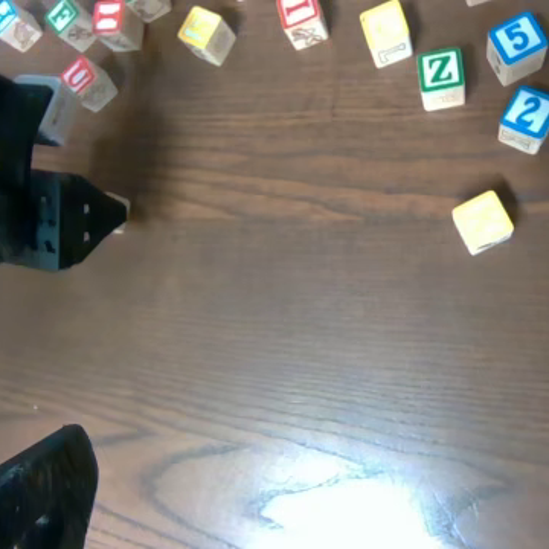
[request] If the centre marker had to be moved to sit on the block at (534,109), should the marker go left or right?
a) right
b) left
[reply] a)
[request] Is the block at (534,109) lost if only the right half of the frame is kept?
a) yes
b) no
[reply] b)
